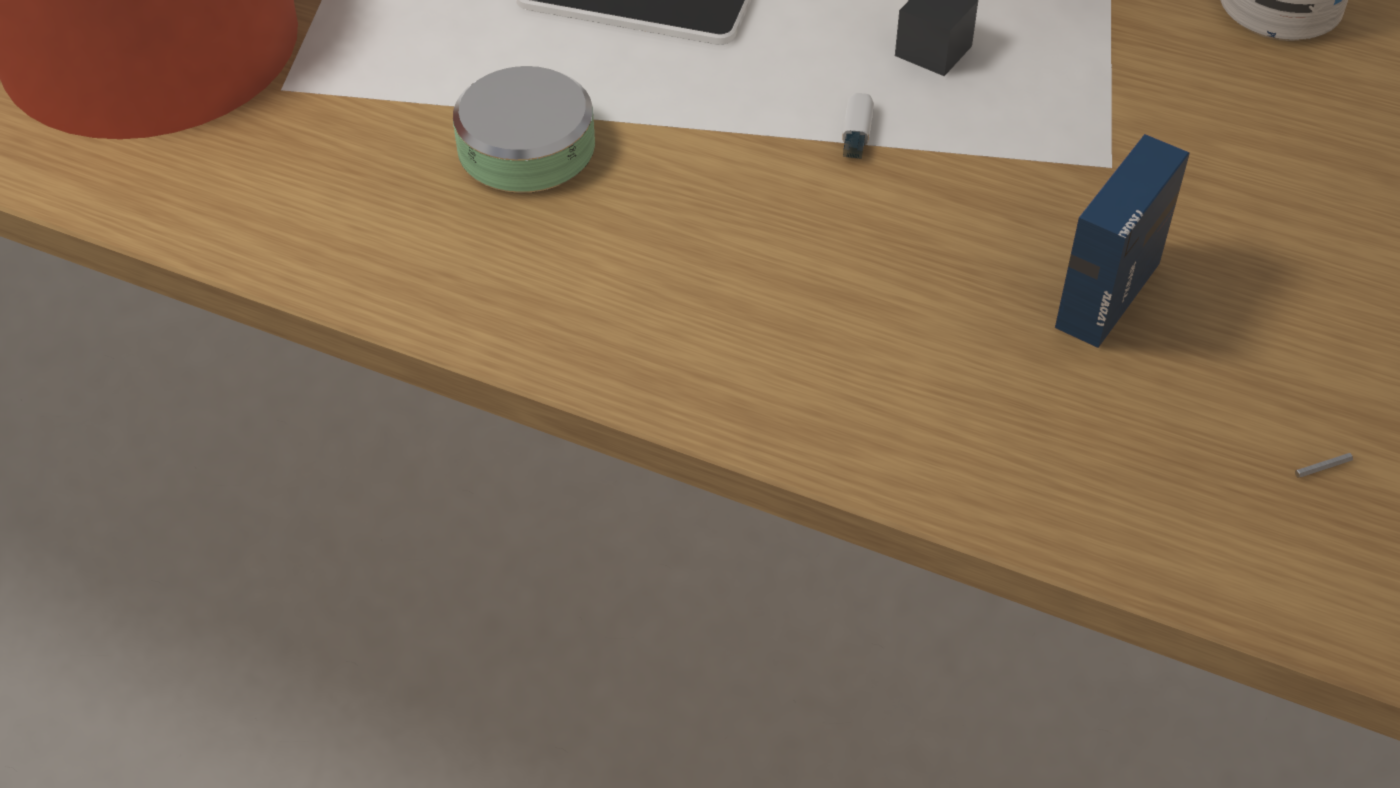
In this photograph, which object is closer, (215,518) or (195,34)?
(195,34)

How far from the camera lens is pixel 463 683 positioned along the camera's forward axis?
65.88 inches

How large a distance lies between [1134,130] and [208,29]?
0.573m

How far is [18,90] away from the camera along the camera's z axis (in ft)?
3.655

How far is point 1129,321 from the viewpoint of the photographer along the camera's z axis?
1013mm

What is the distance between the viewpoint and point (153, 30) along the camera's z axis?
1.060 m

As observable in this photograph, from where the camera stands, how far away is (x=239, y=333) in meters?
1.961

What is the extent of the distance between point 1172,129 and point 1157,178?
17.2 cm

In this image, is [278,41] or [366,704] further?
[366,704]

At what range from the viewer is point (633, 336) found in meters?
1.007

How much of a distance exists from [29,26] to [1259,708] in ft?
3.952

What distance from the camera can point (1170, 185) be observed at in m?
0.970

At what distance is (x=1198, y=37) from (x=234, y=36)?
2.035ft

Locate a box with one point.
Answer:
[1120,239]

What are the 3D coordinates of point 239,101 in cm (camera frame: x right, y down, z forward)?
(-29.2, -18.6, 113.4)

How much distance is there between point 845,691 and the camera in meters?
1.666

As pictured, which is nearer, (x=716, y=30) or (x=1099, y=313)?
(x=1099, y=313)

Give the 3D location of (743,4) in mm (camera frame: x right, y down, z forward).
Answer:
(29, -259, 1188)
